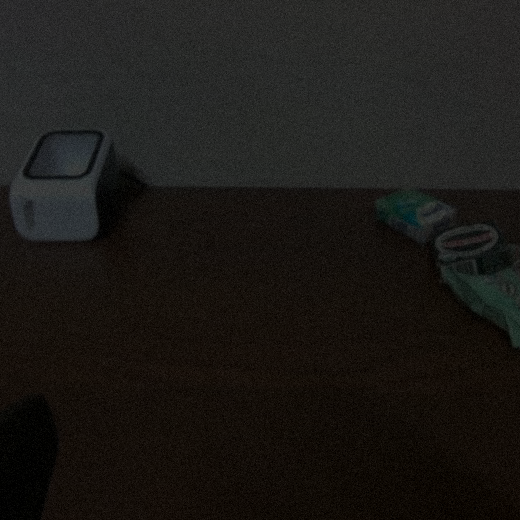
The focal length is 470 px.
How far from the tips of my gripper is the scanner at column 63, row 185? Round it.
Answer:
17 inches.
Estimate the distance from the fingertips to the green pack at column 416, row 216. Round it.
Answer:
17 inches.
